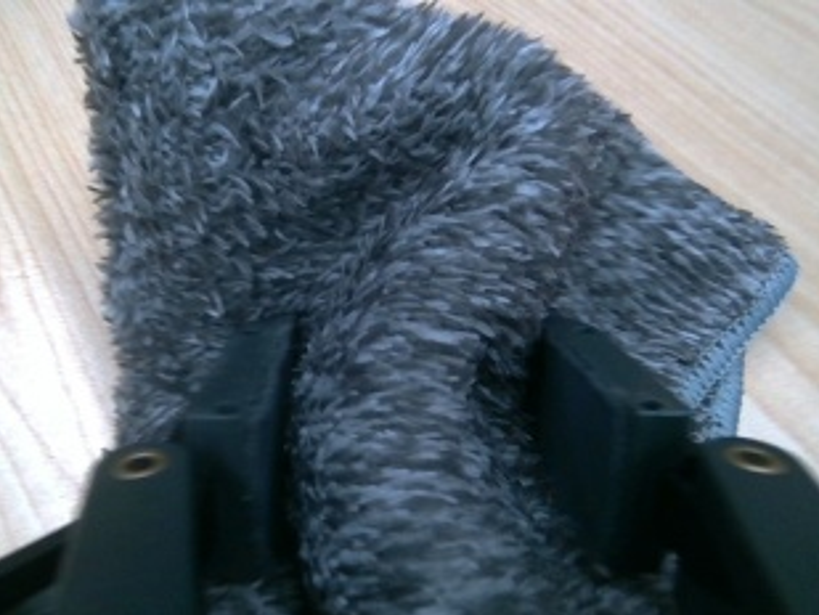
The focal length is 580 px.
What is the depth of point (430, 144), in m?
0.10
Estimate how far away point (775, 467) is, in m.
0.06
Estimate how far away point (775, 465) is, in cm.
6.2
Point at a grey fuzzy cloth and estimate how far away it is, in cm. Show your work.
Position in the image: (372, 176)
Edges: (110, 315), (765, 319)
Size in pixels = √((765 - 110)² + (319 - 315)²) = 655 px
Physical size ≈ 11.6 cm
Depth = focal length · physical size / size in pixels = 580 · 11.6 / 655 = 10.3 cm
